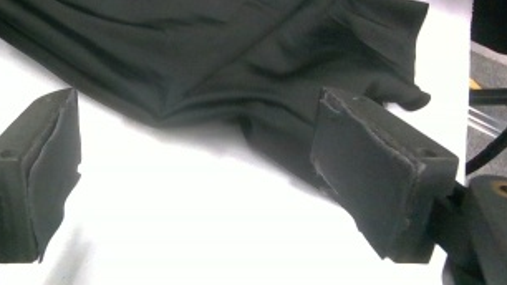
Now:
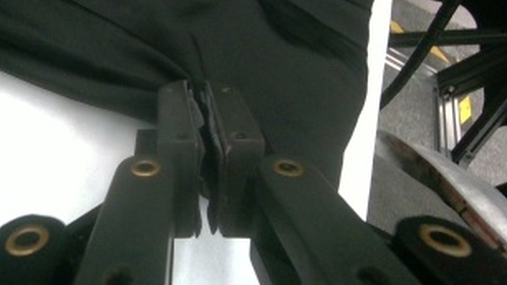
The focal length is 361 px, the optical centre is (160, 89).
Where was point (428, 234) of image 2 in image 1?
on the gripper
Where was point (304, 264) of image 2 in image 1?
on the gripper
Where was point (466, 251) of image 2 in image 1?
on the gripper
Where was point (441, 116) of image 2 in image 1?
out of view
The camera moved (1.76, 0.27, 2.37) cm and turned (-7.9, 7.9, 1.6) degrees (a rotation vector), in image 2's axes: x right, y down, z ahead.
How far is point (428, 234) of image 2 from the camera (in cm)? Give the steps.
In image 1: it moves with the camera, so can't triangulate
Estimated depth ≈ 5.7 cm
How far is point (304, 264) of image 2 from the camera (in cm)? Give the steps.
In image 1: it moves with the camera, so can't triangulate
Estimated depth ≈ 5.2 cm
